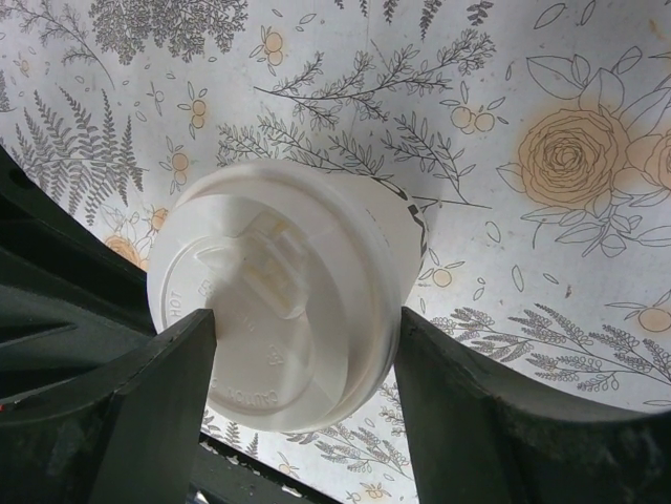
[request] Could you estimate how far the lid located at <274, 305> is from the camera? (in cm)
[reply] It's roughly 12.9 cm from the lens.
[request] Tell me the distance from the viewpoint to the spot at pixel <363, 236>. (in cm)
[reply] I'd estimate 12.2 cm.
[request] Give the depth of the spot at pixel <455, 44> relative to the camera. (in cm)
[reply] The camera is 20.4 cm from the spot at pixel <455, 44>.
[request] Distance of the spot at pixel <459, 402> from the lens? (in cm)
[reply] 8.4 cm, roughly.
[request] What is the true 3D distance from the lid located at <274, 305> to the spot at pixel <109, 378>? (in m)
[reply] Estimated: 0.053 m.
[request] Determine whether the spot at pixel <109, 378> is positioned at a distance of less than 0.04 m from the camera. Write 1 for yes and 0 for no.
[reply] 0
